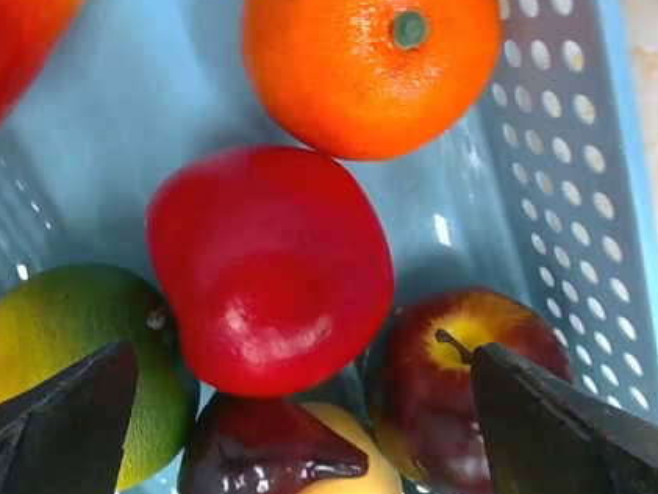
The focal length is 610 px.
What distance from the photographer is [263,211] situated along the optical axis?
0.558 feet

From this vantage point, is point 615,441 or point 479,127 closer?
point 615,441

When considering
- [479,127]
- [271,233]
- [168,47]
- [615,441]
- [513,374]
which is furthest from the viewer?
[479,127]

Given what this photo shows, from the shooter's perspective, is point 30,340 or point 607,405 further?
point 30,340

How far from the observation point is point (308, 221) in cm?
17.1

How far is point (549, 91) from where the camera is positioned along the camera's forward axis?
18.3cm

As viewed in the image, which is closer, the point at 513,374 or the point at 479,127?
the point at 513,374

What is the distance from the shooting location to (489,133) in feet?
0.76

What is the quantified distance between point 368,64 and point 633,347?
0.407 feet

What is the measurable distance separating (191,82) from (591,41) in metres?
0.13

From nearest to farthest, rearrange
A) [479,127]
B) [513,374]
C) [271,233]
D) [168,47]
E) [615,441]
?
[615,441] → [513,374] → [271,233] → [168,47] → [479,127]

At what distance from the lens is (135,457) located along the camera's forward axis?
6.87 inches

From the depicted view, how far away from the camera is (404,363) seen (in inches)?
8.42

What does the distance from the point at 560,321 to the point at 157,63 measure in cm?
18.1

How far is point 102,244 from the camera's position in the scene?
0.23 meters

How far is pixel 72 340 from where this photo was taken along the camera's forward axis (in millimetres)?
173

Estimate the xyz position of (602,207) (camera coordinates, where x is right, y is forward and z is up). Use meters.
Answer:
(0.080, 0.183, 0.011)

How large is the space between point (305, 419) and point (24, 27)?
142 millimetres

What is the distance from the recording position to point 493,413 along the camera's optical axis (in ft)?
0.44

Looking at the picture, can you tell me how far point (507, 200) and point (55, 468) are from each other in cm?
19.3

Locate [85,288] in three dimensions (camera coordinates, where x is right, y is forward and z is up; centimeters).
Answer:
(-7.5, 18.3, -1.3)

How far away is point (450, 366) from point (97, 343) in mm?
115

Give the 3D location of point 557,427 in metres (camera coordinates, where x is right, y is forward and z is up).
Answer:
(0.037, 0.100, -0.030)
